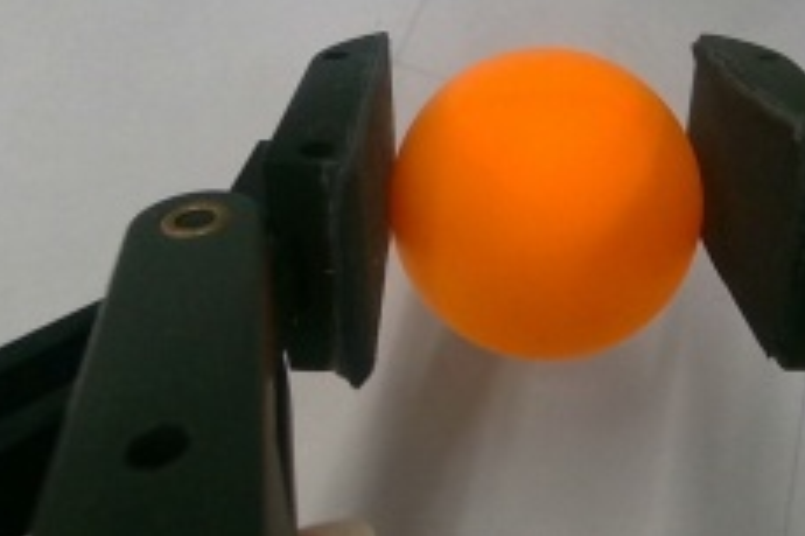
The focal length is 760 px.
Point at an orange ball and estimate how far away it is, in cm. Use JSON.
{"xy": [547, 204], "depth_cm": 9.7}
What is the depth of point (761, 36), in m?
0.169
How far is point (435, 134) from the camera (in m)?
0.105
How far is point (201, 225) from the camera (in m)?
0.079
